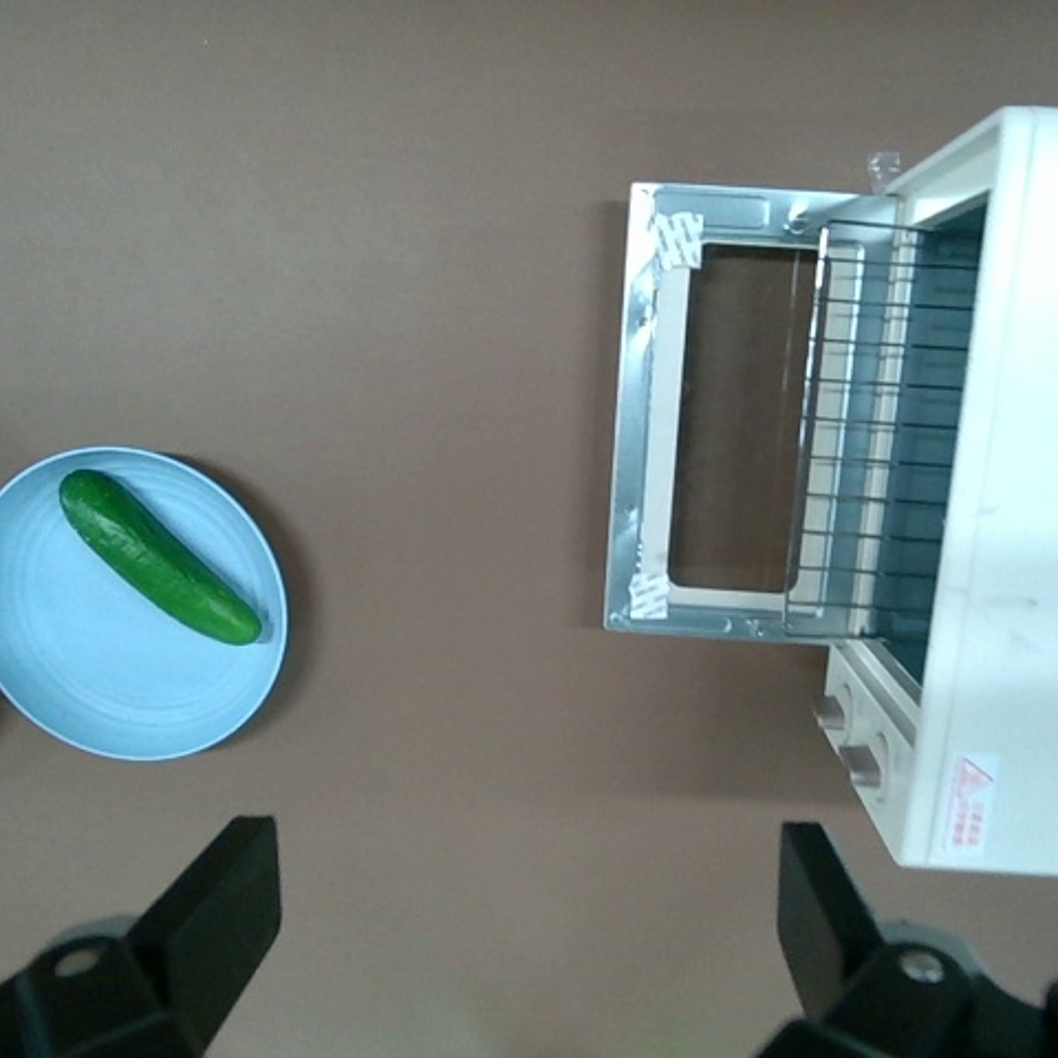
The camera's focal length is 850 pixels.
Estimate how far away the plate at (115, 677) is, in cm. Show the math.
Actual size ≈ 22.7 cm
Opposite edges: (125, 448), (125, 759)
Size in pixels = 759 - 448 = 311 px
Depth = focal length * actual size / size in pixels = 850 * 22.7 / 311 = 62.0 cm
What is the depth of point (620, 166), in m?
0.55
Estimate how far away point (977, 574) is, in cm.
38.6
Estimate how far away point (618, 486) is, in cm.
56.4
